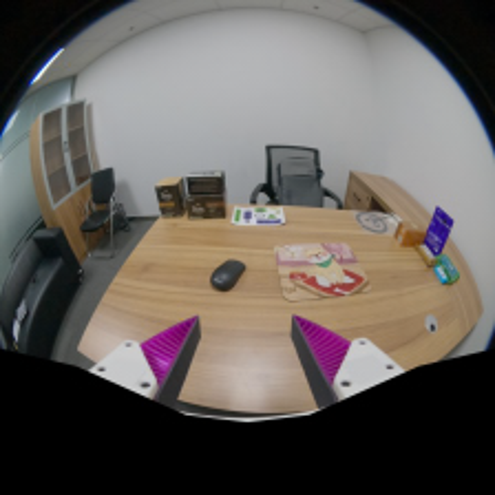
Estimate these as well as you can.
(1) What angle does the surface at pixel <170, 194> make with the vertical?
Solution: 0 degrees
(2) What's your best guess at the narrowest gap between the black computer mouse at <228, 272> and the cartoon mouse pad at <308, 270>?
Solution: 9.1 centimetres
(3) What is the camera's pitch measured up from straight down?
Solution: 50 degrees
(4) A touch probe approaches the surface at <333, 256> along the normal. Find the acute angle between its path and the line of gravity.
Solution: 0 degrees
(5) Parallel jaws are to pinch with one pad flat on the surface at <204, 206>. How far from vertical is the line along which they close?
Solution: 87 degrees
